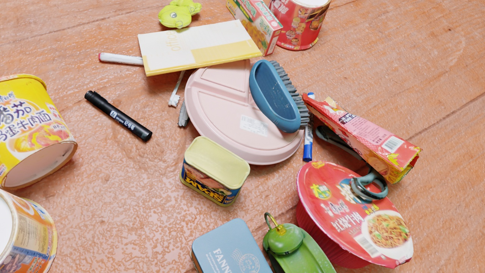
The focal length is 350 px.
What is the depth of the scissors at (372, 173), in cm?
59.9
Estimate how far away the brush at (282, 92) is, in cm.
58.2
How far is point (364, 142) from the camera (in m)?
0.566
